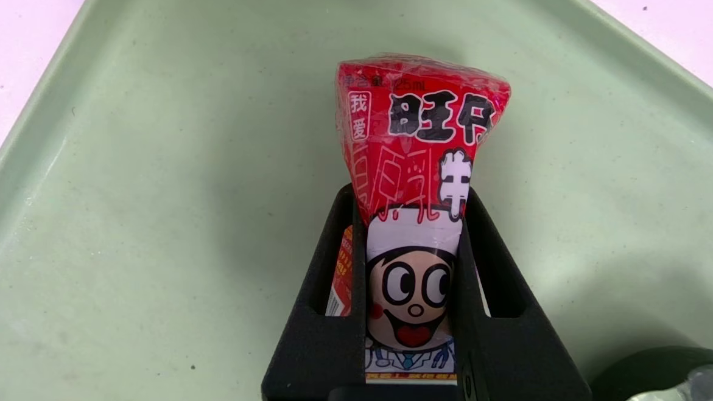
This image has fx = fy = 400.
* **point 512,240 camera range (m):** 0.139
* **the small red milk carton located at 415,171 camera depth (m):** 0.089
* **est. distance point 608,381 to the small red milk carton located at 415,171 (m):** 0.111
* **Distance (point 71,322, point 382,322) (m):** 0.122
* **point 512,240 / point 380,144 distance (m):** 0.075
